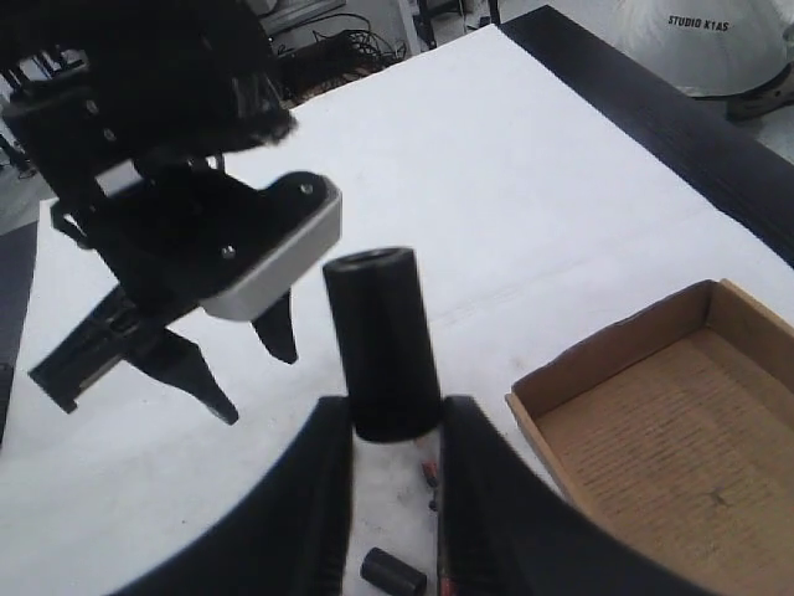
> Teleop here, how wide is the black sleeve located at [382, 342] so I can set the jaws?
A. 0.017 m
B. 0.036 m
A
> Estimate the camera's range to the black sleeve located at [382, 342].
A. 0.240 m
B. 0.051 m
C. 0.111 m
C
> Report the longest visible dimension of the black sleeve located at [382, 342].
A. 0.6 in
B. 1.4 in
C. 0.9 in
B
